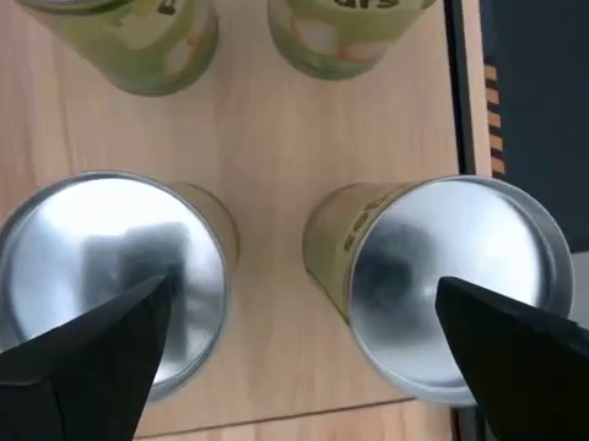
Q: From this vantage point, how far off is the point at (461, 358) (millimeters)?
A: ~98 millimeters
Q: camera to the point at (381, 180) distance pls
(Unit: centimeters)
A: ~21.6 centimeters
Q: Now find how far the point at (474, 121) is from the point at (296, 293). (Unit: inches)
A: ~5.9 inches
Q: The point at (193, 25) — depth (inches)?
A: ~6.1 inches
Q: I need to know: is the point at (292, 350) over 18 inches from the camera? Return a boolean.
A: false
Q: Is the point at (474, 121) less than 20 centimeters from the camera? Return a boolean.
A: false
